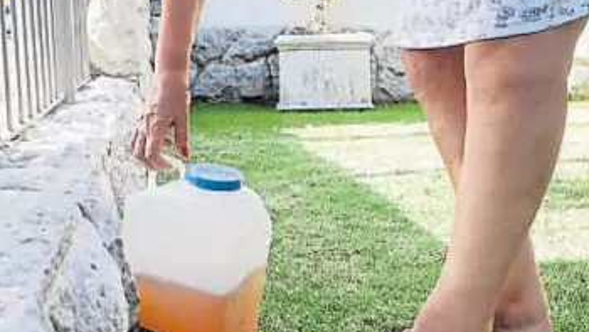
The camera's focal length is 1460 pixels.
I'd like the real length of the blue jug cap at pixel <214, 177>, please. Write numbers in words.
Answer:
eight centimetres
